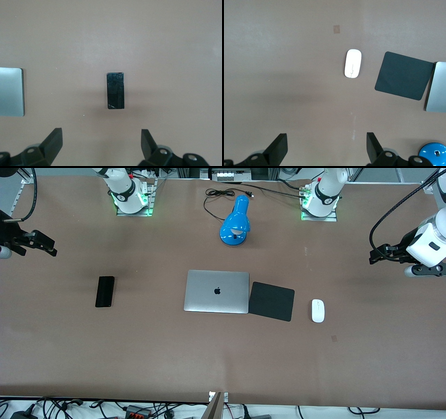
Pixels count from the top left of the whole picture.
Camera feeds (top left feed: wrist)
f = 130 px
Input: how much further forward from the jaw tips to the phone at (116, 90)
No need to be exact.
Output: Around 0.41 metres forward.
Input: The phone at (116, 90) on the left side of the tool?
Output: No.
